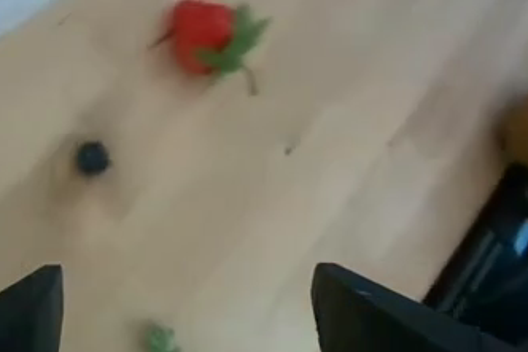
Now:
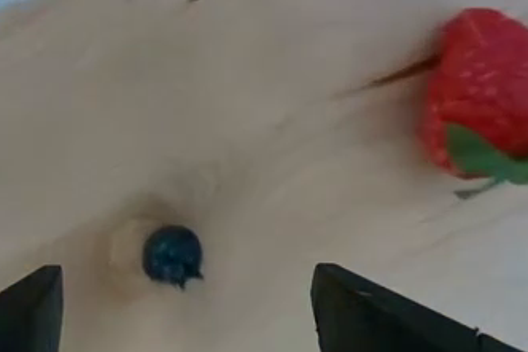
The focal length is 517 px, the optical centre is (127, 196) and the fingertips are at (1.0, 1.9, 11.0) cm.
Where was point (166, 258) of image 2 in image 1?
[92, 158]
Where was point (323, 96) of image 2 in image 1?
[131, 57]
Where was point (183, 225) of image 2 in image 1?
[93, 139]
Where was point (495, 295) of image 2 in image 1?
[243, 128]
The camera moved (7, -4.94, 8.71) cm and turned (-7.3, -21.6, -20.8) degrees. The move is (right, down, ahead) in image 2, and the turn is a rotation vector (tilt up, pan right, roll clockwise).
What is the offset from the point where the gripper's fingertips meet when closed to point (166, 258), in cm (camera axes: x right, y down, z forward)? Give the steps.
Same point in image 1: (92, 158)
Lens distortion: small
With the camera's turn undone = (92, 158) rotated by (7.3, 21.6, 20.8) degrees = (319, 114)
Shift in x = 319 − 166 = 153 px
Pixels from centre = 319 − 127 = 192 px
Depth = (focal length × move right − pixels from centre × move ahead) / shift = (517 × 7 − 192 × 8.71) / 153 = (3619 − 1672.32) / 153 = 1946.68 / 153 = 12.7 cm
Right of the camera = (x − centre x) × depth / focal length = (166 − 127) × 12.7 / 517 = 1.0 cm
Down from the camera = (y − centre y) × depth / focal length = (258 − 196) × 12.7 / 517 = 1.5 cm
Offset = (right, down, depth) − fingertips = (1.0, 1.5, 12.7) − (1.0, 1.9, 11.0) = (0.0, -0.4, 1.7) cm
Between the fingers? no
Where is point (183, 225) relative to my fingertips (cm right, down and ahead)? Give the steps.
Same point in image 1: (93, 139)
Lens distortion: small
With the camera's turn undone = (93, 139) rotated by (7.3, 21.6, 20.8) degrees = (328, 95)
Shift in x = 328 − 183 = 145 px
Pixels from centre = 328 − 127 = 201 px
Depth = (focal length × move right − pixels from centre × move ahead) / shift = (517 × 7 − 201 × 8.71) / 145 = (3619 − 1750.71) / 145 = 1868.29 / 145 = 12.9 cm
Right of the camera = (x − centre x) × depth / focal length = (183 − 127) × 12.9 / 517 = 1.4 cm
Down from the camera = (y − centre y) × depth / focal length = (225 − 196) × 12.9 / 517 = 0.7 cm
Offset = (right, down, depth) − fingertips = (1.4, 0.7, 12.9) − (1.0, 1.9, 11.0) = (0.4, -1.2, 1.9) cm
Between the fingers? no
